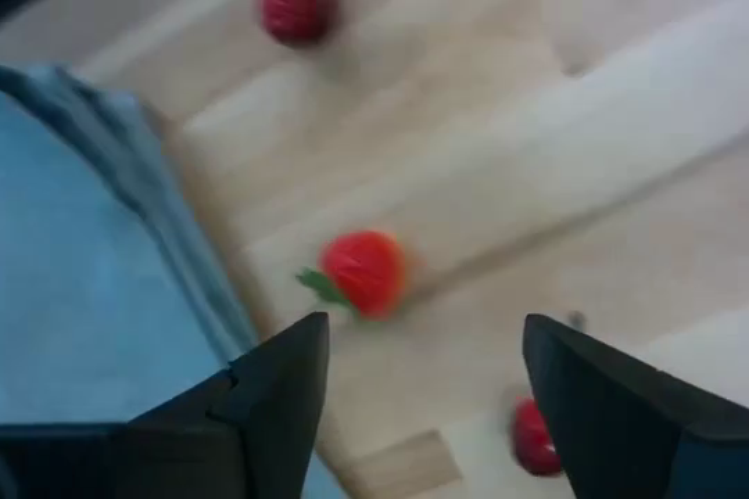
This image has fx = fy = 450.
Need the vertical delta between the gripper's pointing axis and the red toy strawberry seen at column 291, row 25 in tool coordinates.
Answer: Around 7 cm up, I think.
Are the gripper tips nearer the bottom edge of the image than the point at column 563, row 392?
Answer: No.
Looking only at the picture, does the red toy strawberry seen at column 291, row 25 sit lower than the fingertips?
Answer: No.
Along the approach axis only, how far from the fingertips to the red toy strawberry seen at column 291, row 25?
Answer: Roughly 4 cm ahead of the tips.
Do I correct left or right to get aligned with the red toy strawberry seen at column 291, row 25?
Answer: Pretty sure it's left.
